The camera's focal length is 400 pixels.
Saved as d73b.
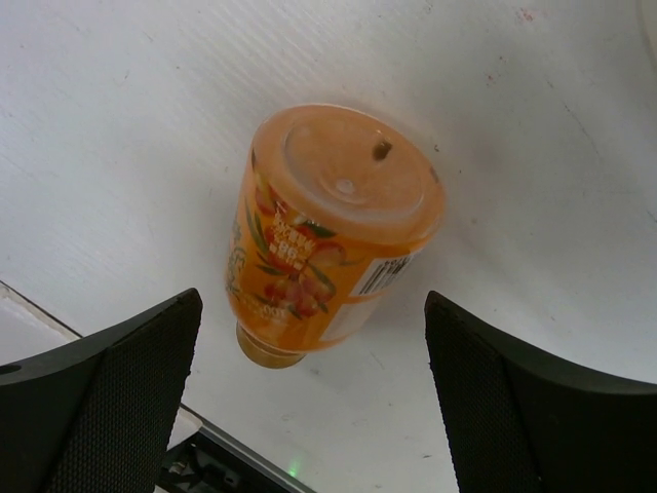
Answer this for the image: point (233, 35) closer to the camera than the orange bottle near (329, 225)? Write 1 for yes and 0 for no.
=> 0
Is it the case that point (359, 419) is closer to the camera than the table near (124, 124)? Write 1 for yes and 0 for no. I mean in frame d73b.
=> 0
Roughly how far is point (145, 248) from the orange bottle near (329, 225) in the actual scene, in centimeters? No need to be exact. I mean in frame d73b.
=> 15 centimetres.
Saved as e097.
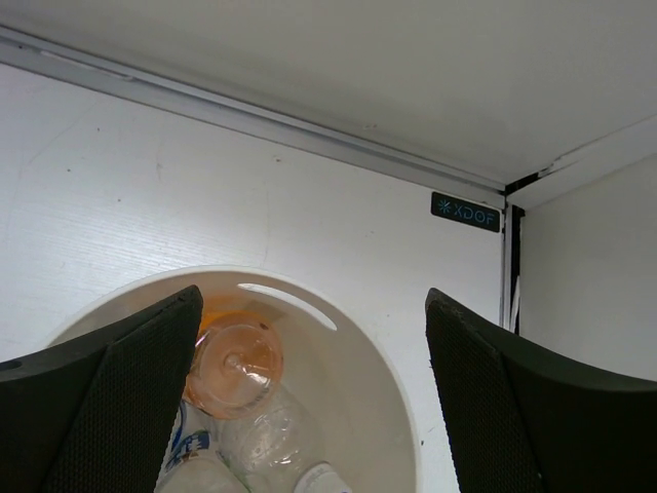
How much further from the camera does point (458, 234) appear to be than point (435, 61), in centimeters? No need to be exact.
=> 15 centimetres.
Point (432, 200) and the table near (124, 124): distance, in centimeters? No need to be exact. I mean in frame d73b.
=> 14 centimetres.
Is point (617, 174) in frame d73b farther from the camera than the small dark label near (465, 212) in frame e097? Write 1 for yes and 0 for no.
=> 0
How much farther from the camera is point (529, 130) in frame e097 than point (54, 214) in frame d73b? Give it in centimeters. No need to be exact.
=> 25 centimetres.
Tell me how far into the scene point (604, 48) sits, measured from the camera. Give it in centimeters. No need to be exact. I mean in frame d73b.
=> 13 centimetres.
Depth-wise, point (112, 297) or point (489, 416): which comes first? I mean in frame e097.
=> Point (489, 416).
